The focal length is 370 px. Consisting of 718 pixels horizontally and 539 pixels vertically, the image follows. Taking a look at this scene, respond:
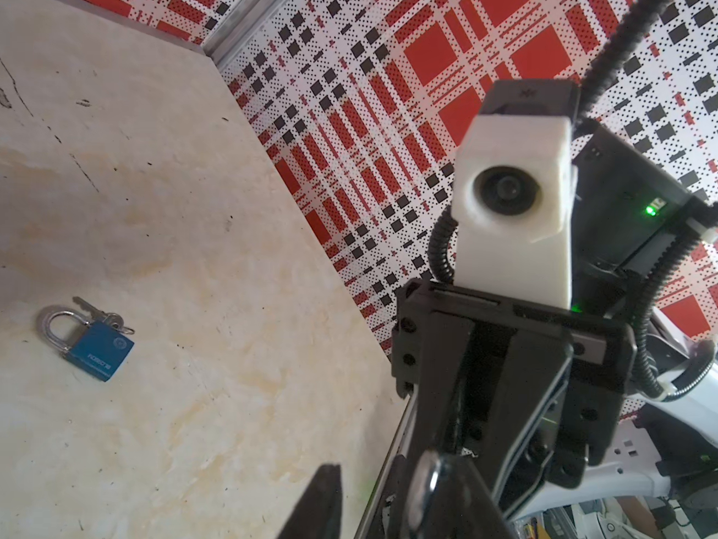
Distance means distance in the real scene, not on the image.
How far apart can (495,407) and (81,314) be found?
13.71 inches

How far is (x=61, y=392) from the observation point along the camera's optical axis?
0.30m

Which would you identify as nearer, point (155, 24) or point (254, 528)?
point (254, 528)

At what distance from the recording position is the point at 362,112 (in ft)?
2.29

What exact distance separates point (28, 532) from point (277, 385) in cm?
24.2

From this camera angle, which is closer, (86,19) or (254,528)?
(254,528)

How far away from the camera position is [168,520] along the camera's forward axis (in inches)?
12.33

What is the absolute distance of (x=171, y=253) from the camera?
439mm

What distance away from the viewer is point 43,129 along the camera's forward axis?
1.280 ft

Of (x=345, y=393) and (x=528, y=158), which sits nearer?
(x=528, y=158)

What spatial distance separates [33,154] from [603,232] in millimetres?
469

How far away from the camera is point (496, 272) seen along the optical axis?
153 mm

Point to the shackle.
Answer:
(423,516)

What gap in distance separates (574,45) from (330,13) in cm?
41.9

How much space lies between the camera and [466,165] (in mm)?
110

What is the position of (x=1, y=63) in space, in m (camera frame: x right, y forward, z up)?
(-0.336, 0.390, 0.183)

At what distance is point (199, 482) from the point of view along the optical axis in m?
0.34

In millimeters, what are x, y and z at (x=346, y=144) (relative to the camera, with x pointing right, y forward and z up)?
(-19, 723, 225)
